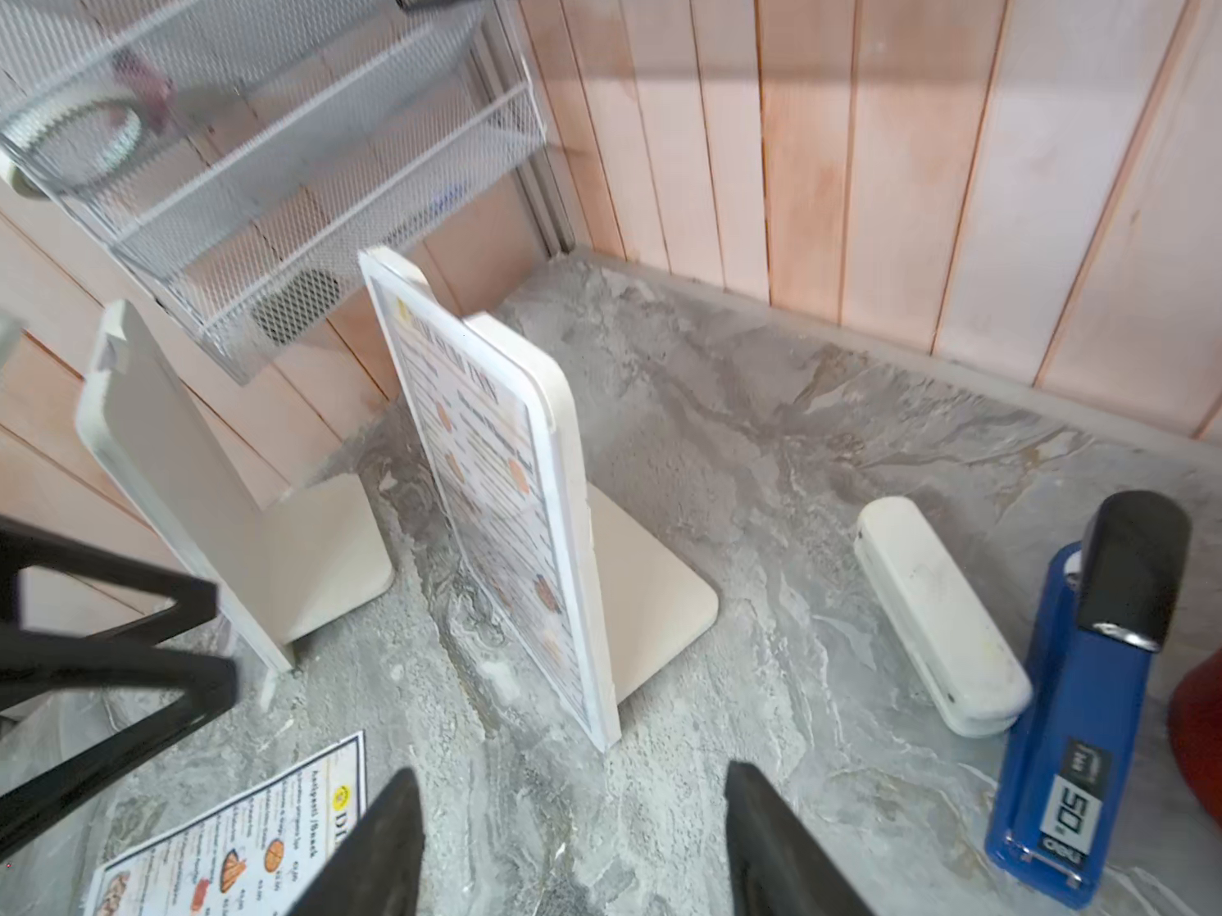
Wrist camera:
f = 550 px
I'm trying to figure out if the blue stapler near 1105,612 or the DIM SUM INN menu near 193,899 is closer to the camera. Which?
the blue stapler
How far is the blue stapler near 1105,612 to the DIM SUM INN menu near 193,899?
50.0 centimeters
